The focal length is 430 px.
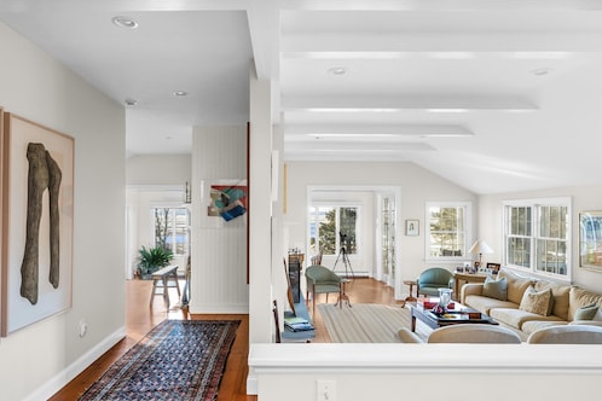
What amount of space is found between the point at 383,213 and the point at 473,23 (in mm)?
7759

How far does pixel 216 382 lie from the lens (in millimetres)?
3315

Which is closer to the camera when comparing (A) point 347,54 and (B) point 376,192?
(A) point 347,54

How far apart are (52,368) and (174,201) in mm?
6825

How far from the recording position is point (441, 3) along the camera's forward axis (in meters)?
1.48

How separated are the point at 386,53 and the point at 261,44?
102cm

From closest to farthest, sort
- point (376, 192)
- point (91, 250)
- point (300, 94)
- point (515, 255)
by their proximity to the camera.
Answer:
point (91, 250) < point (300, 94) < point (515, 255) < point (376, 192)

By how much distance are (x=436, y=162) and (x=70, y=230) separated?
254 inches

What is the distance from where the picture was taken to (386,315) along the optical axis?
7124 mm

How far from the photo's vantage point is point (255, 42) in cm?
240

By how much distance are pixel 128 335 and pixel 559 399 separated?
4200mm

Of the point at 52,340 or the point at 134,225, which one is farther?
the point at 134,225

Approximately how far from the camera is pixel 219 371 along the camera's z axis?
3.54 m

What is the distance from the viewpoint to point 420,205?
29.3 ft

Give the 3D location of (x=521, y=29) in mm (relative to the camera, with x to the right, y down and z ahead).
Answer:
(1407, -1093, 2908)

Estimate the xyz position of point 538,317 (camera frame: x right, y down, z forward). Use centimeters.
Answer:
(288, 142, 543)

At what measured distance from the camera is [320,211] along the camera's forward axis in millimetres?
11774

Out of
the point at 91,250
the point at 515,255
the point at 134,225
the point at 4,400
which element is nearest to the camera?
the point at 4,400

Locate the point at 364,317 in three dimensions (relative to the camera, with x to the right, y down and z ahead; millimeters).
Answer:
(1010, 1878, 7000)

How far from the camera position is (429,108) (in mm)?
4501

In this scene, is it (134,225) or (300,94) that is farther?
(134,225)

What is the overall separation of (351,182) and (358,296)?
2308 millimetres

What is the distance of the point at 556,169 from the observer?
5.70m
